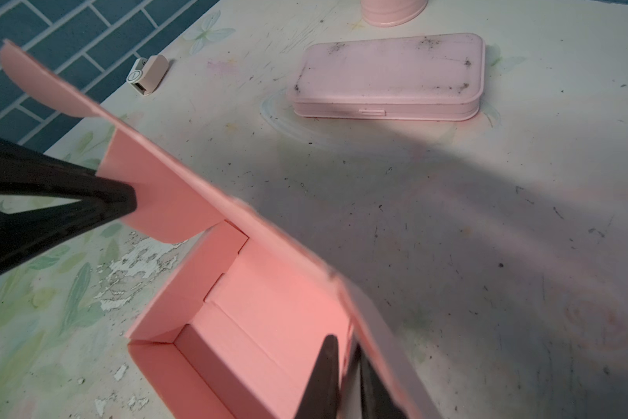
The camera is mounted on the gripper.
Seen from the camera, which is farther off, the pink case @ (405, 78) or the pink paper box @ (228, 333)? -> The farther one is the pink case.
